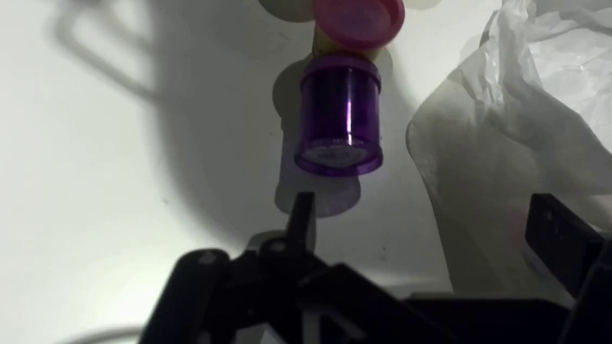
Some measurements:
From where the picture was taken, the purple container is about 194 millimeters away.
The purple container is roughly 39 millimeters across.
The true length of the purple container, not its pixel size, is 63 millimeters.
